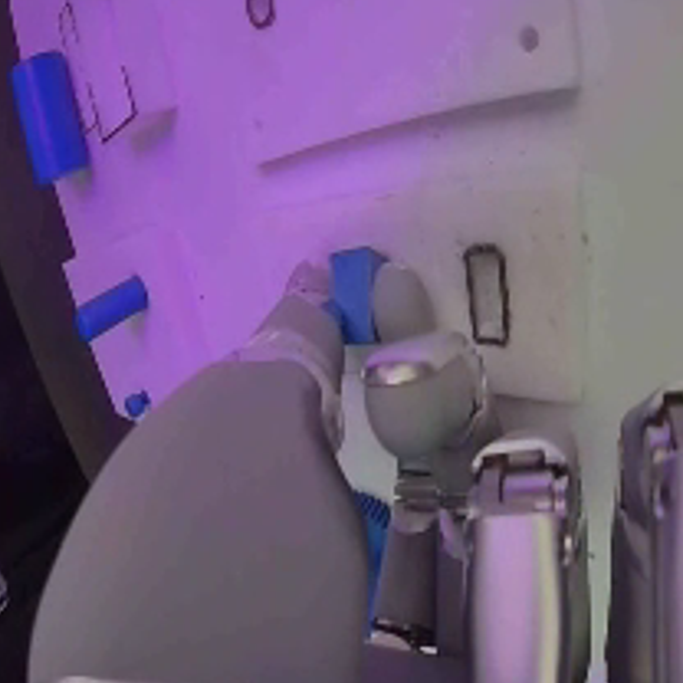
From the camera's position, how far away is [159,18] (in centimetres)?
16.9

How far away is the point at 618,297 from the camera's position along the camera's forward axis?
0.102 metres

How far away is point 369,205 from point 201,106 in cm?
9.1

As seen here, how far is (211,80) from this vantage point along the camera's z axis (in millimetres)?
164

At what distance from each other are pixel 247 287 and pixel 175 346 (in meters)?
0.073

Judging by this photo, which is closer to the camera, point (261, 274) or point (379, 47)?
point (379, 47)

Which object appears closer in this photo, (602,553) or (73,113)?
(602,553)

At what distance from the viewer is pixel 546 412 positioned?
12.5cm

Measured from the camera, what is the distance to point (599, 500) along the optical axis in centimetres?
12.2

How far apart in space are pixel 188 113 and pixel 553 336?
163 millimetres

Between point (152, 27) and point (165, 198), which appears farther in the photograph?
point (165, 198)

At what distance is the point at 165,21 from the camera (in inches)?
6.61

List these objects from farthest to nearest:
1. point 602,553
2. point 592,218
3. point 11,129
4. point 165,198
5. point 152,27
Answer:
point 11,129 → point 165,198 → point 152,27 → point 602,553 → point 592,218

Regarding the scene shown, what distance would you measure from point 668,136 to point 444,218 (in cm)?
6.1

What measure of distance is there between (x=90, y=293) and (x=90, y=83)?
0.132 m

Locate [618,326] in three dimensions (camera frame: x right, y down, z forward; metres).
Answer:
(0.075, -0.004, 0.105)

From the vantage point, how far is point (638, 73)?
0.268 feet

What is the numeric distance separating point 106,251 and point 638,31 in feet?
0.914

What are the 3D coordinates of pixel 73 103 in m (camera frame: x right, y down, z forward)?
(-0.163, -0.119, 0.229)

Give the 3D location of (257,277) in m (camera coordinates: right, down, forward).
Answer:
(-0.036, -0.022, 0.186)

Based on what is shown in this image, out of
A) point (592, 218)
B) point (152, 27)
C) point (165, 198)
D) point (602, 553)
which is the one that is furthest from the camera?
point (165, 198)

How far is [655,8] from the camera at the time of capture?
0.074 m

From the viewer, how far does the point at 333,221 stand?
14.5 centimetres
